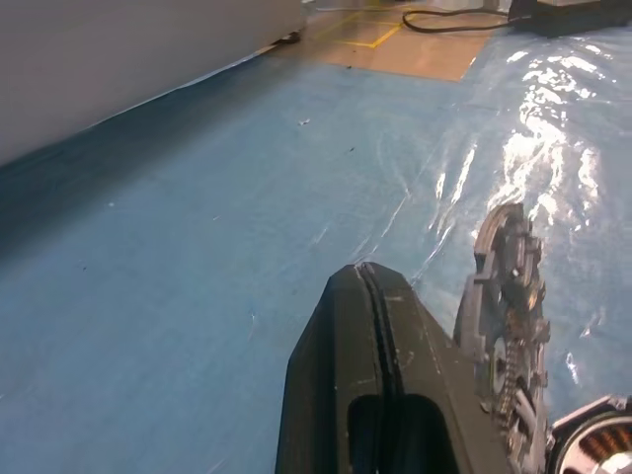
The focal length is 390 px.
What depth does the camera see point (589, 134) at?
380 mm

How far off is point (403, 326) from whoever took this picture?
71 mm

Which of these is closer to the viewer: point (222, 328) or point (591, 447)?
point (591, 447)

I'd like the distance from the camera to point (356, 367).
65 mm

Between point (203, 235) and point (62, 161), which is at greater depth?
point (62, 161)

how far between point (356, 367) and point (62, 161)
411 mm

